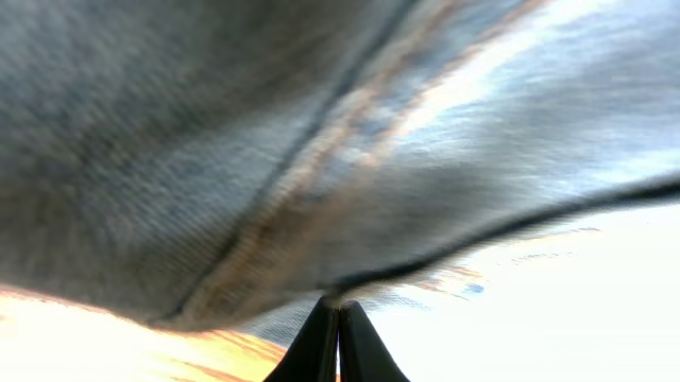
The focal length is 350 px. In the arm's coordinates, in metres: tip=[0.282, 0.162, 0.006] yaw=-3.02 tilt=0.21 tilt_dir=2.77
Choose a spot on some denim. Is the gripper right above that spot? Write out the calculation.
Denim: at (266, 150)
Going straight down, the gripper lands at: (327, 264)
Offset right in the picture ~ -0.015 m
Offset up in the picture ~ 0.041 m
Picture right, in the arm's axes = (cos(yaw), sin(yaw)) = (cos(-3.02), sin(-3.02)) = (-0.993, -0.121)
Picture up, in the arm's axes = (-sin(yaw), cos(yaw)) = (0.121, -0.993)
Move = offset right * picture right + offset up * picture up = -0.015 * (-0.993, -0.121) + 0.041 * (0.121, -0.993) = (0.020, -0.039) m
Goal = tip + move = (0.282, 0.162) + (0.020, -0.039) = (0.302, 0.123) m
Distance to move = sqrt(0.020**2 + (-0.039)**2) = 0.044 m
Lined up (within 0.02 m)? 0.044 >= 0.02, so no
